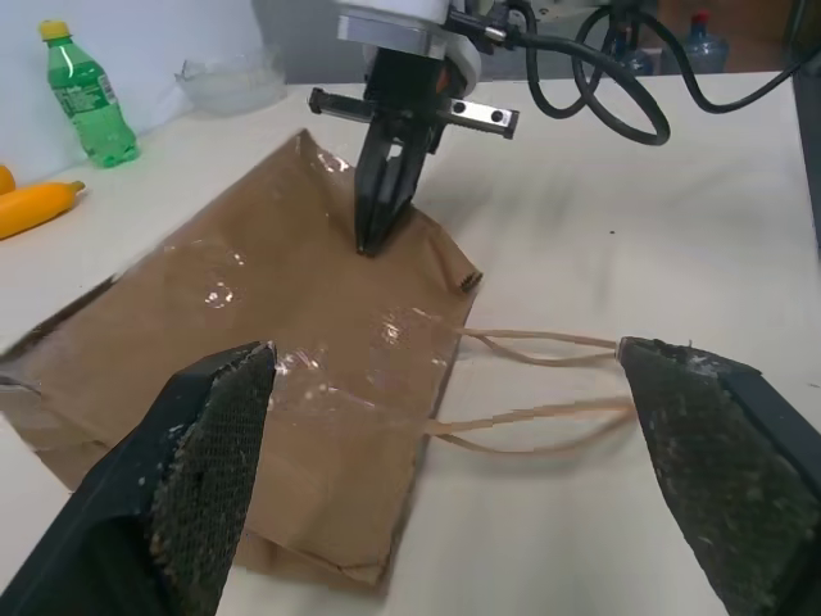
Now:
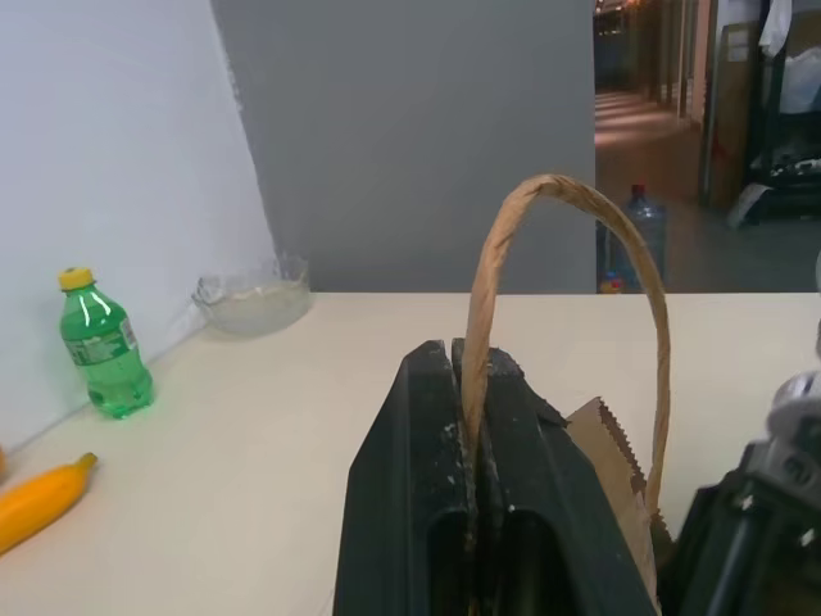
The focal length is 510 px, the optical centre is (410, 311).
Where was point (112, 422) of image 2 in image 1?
[102, 170]
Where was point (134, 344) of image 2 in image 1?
[114, 100]
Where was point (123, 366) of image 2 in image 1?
[106, 119]
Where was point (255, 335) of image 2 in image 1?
[233, 114]
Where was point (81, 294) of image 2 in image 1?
[61, 45]
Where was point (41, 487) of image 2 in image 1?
[35, 193]
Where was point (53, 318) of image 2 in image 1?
[42, 70]
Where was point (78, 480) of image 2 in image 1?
[68, 196]
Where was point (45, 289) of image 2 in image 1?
[33, 44]
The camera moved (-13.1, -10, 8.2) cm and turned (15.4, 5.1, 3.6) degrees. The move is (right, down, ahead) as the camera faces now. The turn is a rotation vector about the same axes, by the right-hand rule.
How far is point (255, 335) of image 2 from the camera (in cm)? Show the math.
In image 1: (233, 114)
Lens distortion: small
With the camera's turn undone = (233, 114) rotated by (-15.4, -5.1, -3.6) degrees = (185, 268)
Shift in x = 185 - 255 = -70 px
Pixels from centre = 185 - 410 = -225 px
Depth = (focal length * move right - pixels from centre * move ahead) / shift = (510 * (-13.1) - (-225) * 8.2) / (-70) = (-6681 - (-1845)) / (-70) = -4836 / (-70) = 69.1 cm
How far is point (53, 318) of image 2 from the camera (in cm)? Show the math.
In image 1: (42, 70)
Lens distortion: small
With the camera's turn undone = (42, 70) rotated by (-15.4, -5.1, -3.6) degrees = (-8, 235)
Shift in y = 235 - 318 = -83 px
Pixels from centre = 235 - 311 = -76 px
Depth = (focal length * move down - pixels from centre * move ahead) / shift = (510 * (-10) - (-76) * 8.2) / (-83) = (-5100 - (-623.2)) / (-83) = -4476.8 / (-83) = 53.9 cm
